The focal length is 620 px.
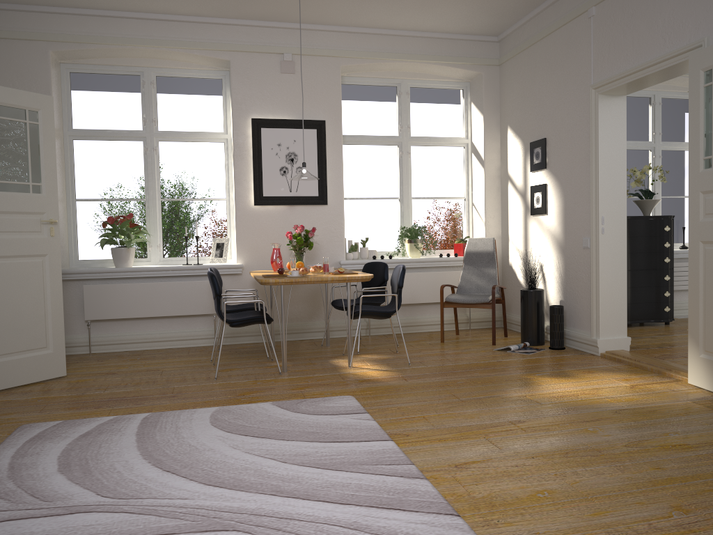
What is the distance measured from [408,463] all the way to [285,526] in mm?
753

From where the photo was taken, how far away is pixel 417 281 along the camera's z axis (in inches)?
259

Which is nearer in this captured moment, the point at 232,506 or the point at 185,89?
the point at 232,506

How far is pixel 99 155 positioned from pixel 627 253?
18.3ft

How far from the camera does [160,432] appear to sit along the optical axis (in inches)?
131

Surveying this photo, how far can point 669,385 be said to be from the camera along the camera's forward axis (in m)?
4.14

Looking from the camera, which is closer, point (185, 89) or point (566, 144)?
point (566, 144)

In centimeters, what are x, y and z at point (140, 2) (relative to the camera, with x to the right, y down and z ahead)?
(-217, -239, 556)

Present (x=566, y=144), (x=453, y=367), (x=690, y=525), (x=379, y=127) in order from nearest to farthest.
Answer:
(x=690, y=525) → (x=453, y=367) → (x=566, y=144) → (x=379, y=127)

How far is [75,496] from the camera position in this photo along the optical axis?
2509 mm

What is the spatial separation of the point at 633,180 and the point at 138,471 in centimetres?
691

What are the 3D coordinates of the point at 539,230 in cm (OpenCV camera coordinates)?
(157, -37, 609)

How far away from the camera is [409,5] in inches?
228

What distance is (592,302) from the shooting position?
5.24 m

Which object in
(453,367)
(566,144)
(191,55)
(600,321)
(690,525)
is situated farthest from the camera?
(191,55)

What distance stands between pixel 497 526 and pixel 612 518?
1.39 feet

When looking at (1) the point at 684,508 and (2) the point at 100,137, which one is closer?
(1) the point at 684,508

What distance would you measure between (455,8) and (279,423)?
4314mm

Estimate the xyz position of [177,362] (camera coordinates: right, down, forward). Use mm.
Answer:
(-1753, 814, 5320)

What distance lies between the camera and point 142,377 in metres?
4.74

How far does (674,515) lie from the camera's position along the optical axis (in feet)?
7.36

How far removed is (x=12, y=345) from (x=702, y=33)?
5.20 metres

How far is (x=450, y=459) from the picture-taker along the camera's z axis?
2.86m
